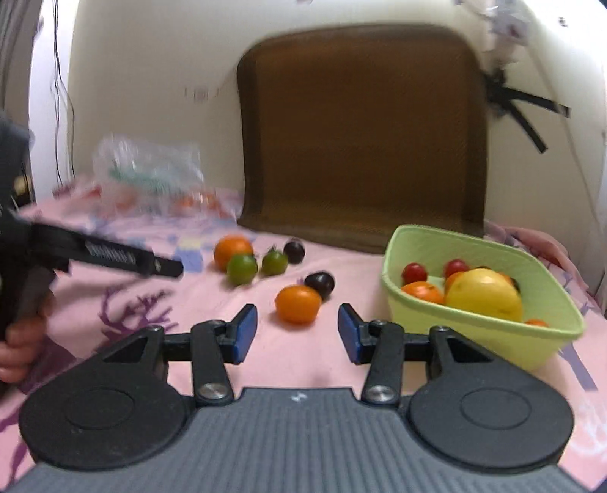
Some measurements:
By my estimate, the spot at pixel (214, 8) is 38.1 centimeters from the camera.
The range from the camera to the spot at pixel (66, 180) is 67.0 centimeters.
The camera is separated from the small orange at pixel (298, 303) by 20.9 centimeters.
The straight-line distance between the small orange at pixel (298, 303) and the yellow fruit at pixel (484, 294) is 13.5 centimeters.
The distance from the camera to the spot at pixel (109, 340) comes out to 17.2 centimeters.
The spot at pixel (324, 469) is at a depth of 3.6 centimeters.
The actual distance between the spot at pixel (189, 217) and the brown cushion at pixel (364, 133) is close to 30.7 centimeters.
